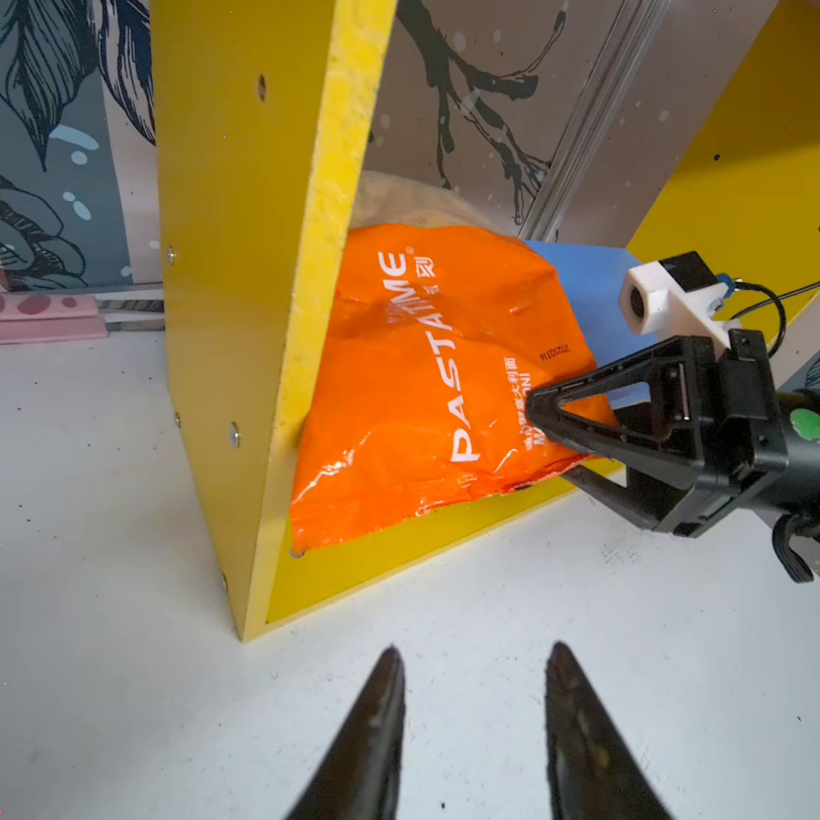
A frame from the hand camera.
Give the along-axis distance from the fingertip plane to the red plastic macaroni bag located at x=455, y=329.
16 cm

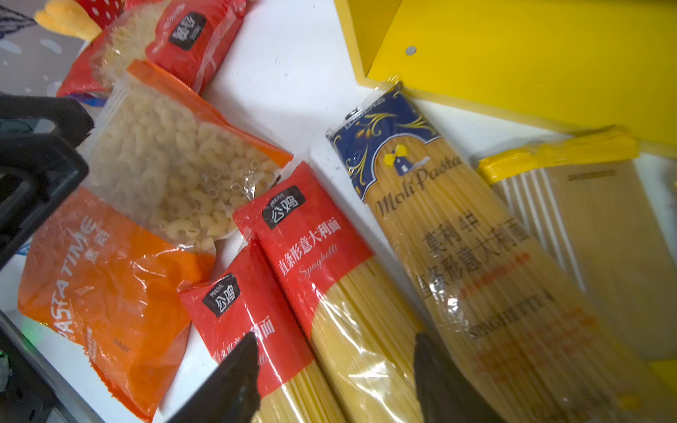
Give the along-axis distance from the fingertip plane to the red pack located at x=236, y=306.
7 cm

